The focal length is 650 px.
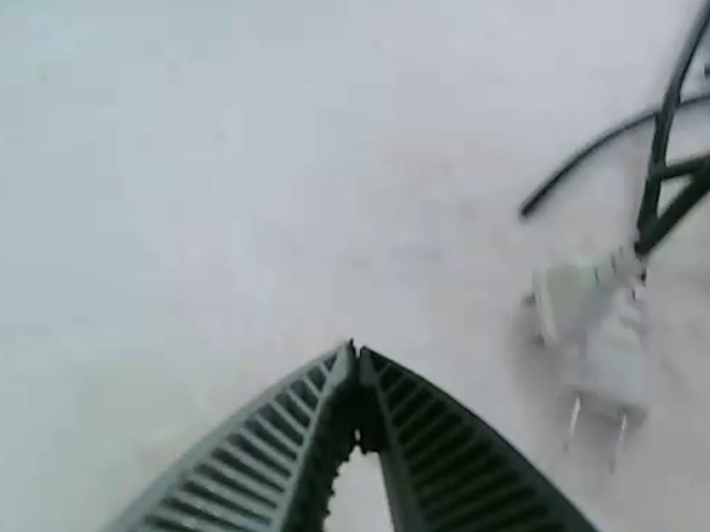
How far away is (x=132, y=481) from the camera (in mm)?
221

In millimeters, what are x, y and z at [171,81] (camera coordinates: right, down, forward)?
(-86, -87, 308)

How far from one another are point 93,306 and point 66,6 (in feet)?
0.659

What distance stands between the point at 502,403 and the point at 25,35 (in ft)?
1.099

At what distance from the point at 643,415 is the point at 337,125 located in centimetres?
15.5

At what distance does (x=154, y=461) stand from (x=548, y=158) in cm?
16.7

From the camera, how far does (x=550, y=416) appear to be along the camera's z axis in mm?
184

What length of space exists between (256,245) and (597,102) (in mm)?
135

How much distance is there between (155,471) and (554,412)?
0.425ft

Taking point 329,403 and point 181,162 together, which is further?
point 181,162

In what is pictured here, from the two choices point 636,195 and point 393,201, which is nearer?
point 636,195

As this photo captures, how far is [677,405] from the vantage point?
6.83 inches

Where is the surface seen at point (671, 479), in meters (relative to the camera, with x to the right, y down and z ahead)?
(0.083, 0.056, 0.167)

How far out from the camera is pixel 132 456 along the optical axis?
225 millimetres

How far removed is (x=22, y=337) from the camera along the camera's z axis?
26.6 centimetres

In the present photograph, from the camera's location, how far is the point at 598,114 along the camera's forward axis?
0.723 feet

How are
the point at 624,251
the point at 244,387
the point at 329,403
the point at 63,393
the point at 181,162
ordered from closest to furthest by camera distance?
the point at 329,403, the point at 624,251, the point at 244,387, the point at 63,393, the point at 181,162

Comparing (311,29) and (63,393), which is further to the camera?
(311,29)

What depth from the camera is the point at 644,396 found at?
6.64 inches

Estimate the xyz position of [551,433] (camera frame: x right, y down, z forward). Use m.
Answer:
(0.056, 0.047, 0.182)

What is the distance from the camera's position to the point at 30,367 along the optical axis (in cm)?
25.8

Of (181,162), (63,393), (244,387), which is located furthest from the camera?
(181,162)

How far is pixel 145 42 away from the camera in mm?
328
